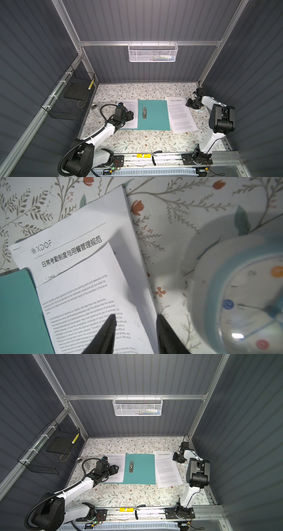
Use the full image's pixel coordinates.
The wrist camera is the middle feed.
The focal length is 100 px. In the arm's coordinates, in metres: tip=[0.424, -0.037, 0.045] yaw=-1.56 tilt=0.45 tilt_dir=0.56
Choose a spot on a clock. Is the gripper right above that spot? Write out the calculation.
Clock: pixel (245, 299)
Where the gripper would land: (141, 303)
Error right in the picture ≈ 0.085 m
Error up in the picture ≈ 0.025 m
Picture right, in the arm's axes = (cos(yaw), sin(yaw)) = (cos(-1.56), sin(-1.56)) = (0.011, -1.000)
Picture up, in the arm's axes = (-sin(yaw), cos(yaw)) = (1.000, 0.011)
Move = error right * picture right + error up * picture up = 0.085 * (0.011, -1.000) + 0.025 * (1.000, 0.011) = (0.026, -0.085) m
Target = tip + move = (0.424, -0.037) + (0.026, -0.085) = (0.450, -0.122) m
Distance to move = sqrt(0.026^2 + (-0.085)^2) = 0.089 m
Lined up (within 0.02 m)? 0.089 >= 0.02, so no
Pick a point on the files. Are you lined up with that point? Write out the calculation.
Files: pixel (94, 293)
Where the gripper would land: (141, 303)
Error right in the picture ≈ -0.068 m
Error up in the picture ≈ 0.006 m
Picture right, in the arm's axes = (cos(yaw), sin(yaw)) = (cos(-1.56), sin(-1.56)) = (0.011, -1.000)
Picture up, in the arm's axes = (-sin(yaw), cos(yaw)) = (1.000, 0.011)
Move = error right * picture right + error up * picture up = -0.068 * (0.011, -1.000) + 0.006 * (1.000, 0.011) = (0.005, 0.068) m
Target = tip + move = (0.424, -0.037) + (0.005, 0.068) = (0.429, 0.031) m
Distance to move = sqrt(0.005^2 + 0.068^2) = 0.068 m
Lined up (within 0.02 m)? 0.068 >= 0.02, so no
